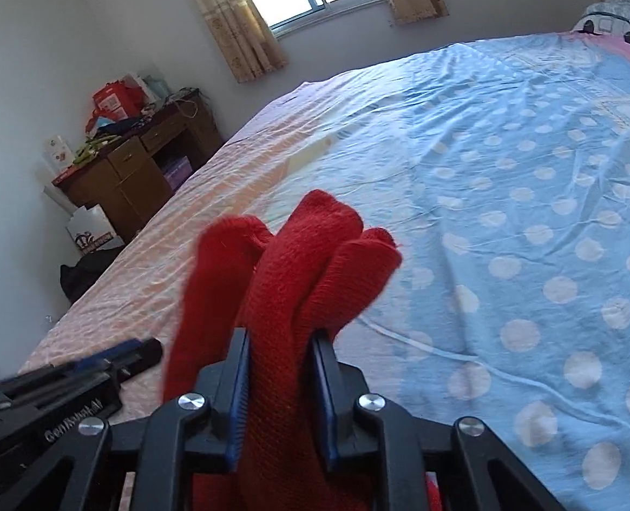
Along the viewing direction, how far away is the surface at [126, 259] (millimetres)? roughly 550 mm
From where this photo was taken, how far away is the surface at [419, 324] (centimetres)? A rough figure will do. roughly 25 cm
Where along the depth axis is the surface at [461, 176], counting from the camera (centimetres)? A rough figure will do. roughly 38 cm
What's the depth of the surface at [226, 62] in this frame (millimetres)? roughly 2089 mm
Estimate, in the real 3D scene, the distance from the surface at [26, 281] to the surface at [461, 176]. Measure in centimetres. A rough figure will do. roughly 212 cm
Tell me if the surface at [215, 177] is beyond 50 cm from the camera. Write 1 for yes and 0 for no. 1
